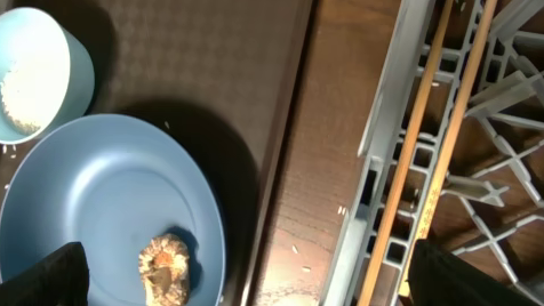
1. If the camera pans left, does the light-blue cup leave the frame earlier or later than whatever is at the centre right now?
Later.
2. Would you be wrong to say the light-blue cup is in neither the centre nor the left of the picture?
Yes.
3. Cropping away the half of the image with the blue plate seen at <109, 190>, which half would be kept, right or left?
Right.
